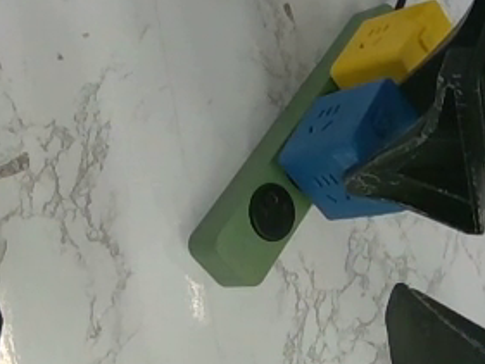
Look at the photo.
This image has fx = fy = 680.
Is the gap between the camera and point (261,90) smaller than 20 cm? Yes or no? No
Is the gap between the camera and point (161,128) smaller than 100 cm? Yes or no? Yes
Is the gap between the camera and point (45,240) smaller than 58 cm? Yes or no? Yes
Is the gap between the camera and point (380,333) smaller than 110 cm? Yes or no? Yes
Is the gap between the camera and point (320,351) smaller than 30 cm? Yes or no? No
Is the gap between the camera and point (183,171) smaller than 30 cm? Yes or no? No
